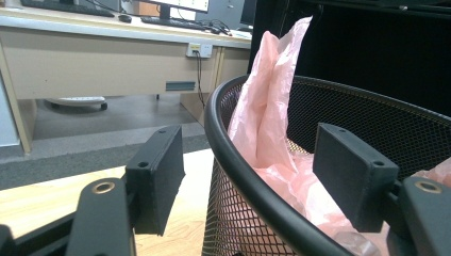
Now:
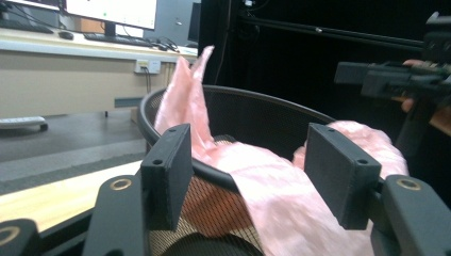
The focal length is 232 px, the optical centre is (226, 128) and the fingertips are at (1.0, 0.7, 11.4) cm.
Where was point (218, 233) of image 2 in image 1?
out of view
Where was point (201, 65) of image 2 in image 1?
[293, 45]
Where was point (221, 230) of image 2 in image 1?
out of view
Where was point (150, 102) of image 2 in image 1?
[221, 98]
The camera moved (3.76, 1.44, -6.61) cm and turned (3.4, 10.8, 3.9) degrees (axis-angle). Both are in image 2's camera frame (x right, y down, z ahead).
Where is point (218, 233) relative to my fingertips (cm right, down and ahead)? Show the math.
Match in image 1: out of view, so can't triangulate
Depth ≈ 16.0 cm
Right of the camera = (x − centre x) × depth / focal length = (218 − 226) × 16.0 / 232 = -0.6 cm
Down from the camera = (y − centre y) × depth / focal length = (233 − 128) × 16.0 / 232 = 7.2 cm
Offset = (right, down, depth) − fingertips = (-0.6, 7.2, 16.0) − (1.0, 0.7, 11.4) = (-1.6, 6.5, 4.6) cm
Between the fingers? no
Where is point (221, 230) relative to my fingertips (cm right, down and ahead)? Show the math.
Match in image 1: out of view, so can't triangulate
Depth ≈ 15.9 cm
Right of the camera = (x − centre x) × depth / focal length = (221 − 226) × 15.9 / 232 = -0.3 cm
Down from the camera = (y − centre y) × depth / focal length = (230 − 128) × 15.9 / 232 = 7.0 cm
Offset = (right, down, depth) − fingertips = (-0.3, 7.0, 15.9) − (1.0, 0.7, 11.4) = (-1.3, 6.3, 4.5) cm
Between the fingers? no
